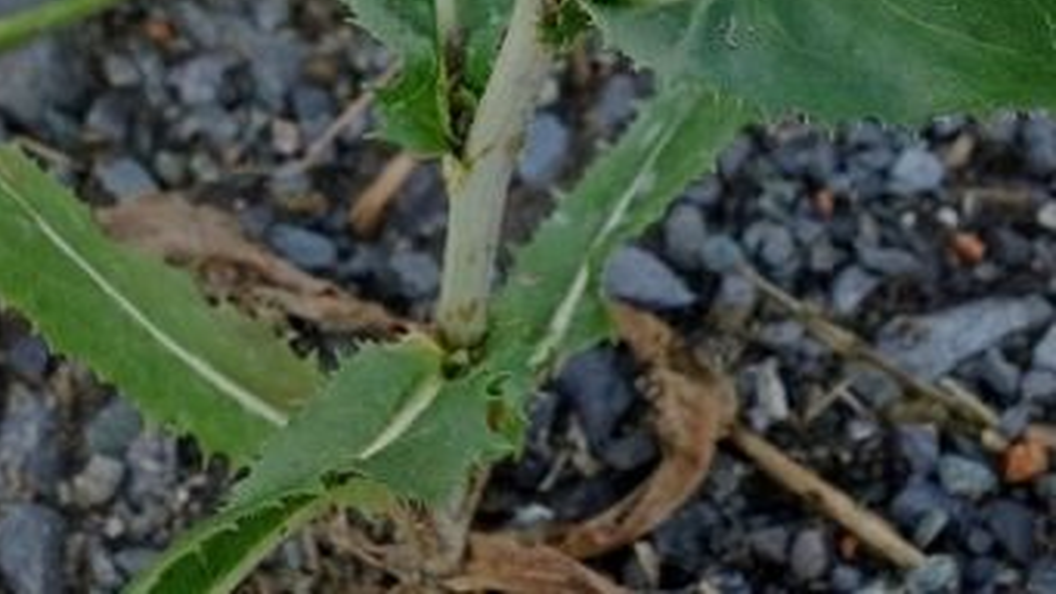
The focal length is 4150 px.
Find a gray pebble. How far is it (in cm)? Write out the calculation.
Location: (29, 447)
Edges: (23, 493), (35, 394)
Span in pixels = √((35 − 23)² + (493 − 394)²) = 100 px
Physical span ≈ 1.4 cm
Distance from the camera = focal length × physical span / span in pixels = 4150 × 1.4 / 100 = 58.1 cm
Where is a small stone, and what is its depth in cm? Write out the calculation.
Location: (961, 332)
Edges: (887, 354), (1051, 307)
Span in pixels = √((1051 − 887)² + (354 − 307)²) = 171 px
Physical span ≈ 2.4 cm
Distance from the camera = focal length × physical span / span in pixels = 4150 × 2.4 / 171 = 58.2 cm
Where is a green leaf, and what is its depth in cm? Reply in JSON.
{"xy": [54, 245], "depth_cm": 50.5}
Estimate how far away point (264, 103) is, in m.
0.631
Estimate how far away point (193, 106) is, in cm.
63.0
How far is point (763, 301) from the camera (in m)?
0.589
